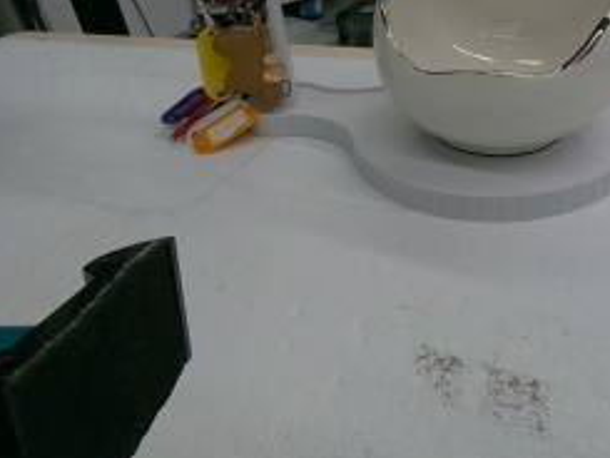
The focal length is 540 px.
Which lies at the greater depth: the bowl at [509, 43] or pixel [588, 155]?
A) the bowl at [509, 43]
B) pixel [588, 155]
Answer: A) the bowl at [509, 43]
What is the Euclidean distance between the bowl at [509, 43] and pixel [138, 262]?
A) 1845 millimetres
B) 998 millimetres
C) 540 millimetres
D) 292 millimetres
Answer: D) 292 millimetres
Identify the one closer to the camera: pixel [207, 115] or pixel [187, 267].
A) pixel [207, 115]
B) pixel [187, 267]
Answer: B) pixel [187, 267]
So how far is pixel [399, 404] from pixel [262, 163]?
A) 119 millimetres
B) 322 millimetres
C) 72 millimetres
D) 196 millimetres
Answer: D) 196 millimetres
